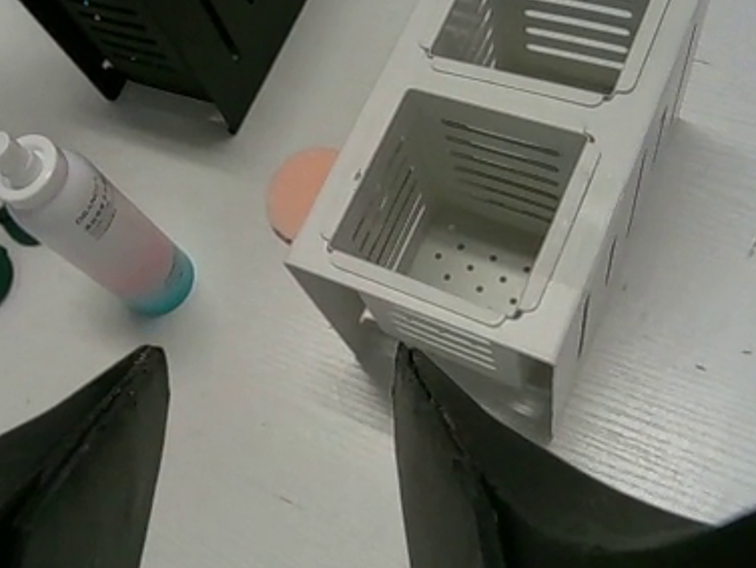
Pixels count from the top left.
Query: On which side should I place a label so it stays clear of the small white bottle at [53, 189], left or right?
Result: right
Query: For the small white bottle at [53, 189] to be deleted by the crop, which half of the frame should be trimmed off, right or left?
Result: left
